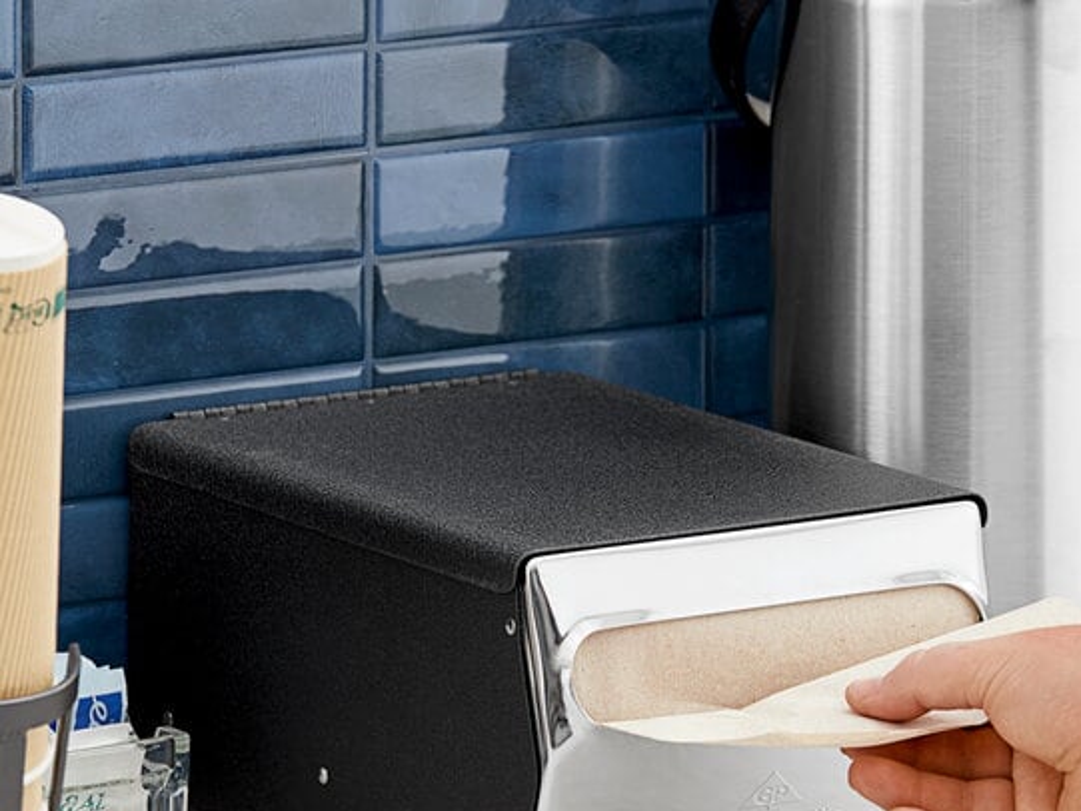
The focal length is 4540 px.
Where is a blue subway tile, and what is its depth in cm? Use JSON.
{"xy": [192, 114], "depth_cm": 183.2}
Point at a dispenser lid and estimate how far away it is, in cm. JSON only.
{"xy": [508, 468], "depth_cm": 174.6}
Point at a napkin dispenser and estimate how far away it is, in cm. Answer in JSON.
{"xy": [520, 638], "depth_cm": 161.6}
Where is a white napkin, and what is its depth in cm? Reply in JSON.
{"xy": [830, 704], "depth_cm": 162.2}
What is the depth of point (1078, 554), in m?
1.859
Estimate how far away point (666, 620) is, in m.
1.627
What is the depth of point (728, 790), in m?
1.658
